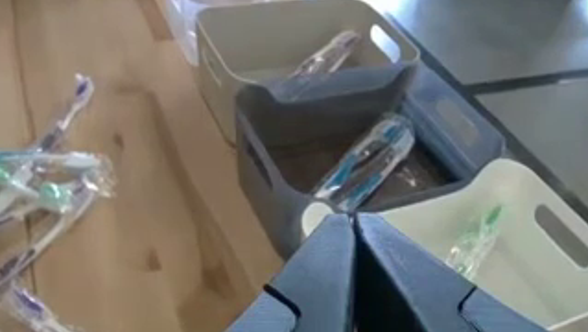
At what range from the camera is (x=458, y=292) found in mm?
74

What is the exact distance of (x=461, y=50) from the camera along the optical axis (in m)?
2.449

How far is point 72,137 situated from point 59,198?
88 mm

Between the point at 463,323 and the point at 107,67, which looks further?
the point at 107,67

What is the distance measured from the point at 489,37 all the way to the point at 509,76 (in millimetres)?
306

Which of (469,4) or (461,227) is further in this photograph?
(469,4)

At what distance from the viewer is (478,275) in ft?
1.550

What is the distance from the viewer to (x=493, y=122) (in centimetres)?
209.1

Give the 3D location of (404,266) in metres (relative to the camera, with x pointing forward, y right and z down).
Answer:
(0.083, 0.015, 0.014)

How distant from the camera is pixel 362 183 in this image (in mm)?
519

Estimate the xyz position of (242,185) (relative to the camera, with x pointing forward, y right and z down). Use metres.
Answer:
(0.512, -0.043, 0.016)

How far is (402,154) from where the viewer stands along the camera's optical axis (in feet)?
1.824

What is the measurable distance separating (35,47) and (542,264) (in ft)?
1.768

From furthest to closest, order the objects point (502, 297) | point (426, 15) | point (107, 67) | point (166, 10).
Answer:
point (426, 15)
point (166, 10)
point (107, 67)
point (502, 297)

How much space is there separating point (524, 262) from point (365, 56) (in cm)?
28.0

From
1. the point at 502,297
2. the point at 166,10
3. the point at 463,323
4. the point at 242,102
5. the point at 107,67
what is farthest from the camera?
the point at 166,10

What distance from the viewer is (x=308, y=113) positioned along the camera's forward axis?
1.763 ft

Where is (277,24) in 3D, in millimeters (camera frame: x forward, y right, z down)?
(623, -17, -148)

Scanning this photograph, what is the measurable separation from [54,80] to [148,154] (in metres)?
0.145

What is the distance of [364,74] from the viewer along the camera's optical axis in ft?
1.773

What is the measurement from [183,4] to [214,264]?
290 millimetres

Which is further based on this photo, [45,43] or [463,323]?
[45,43]

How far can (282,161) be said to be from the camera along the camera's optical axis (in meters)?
0.549
